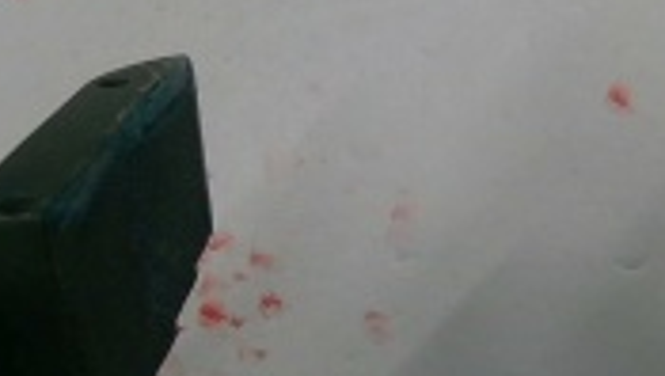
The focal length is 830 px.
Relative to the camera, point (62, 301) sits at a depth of 7.7 cm.
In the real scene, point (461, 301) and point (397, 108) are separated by 3.9 cm, point to point.
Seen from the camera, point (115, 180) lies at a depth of 8.6 cm.
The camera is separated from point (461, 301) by 13.0 cm.
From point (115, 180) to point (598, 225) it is 7.6 cm.
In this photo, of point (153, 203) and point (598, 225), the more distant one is point (598, 225).
